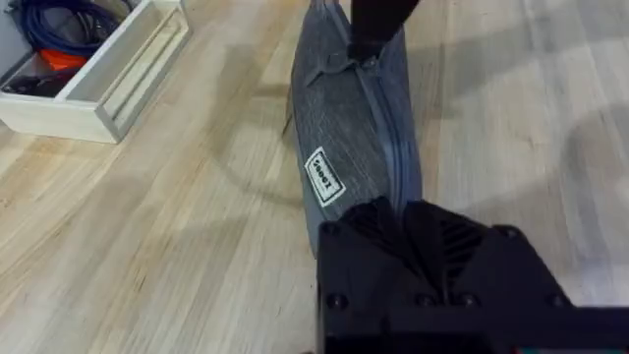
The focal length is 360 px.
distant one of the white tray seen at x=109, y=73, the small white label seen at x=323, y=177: The white tray
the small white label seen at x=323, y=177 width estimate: 0.7 in
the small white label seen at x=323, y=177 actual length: 1.4 in
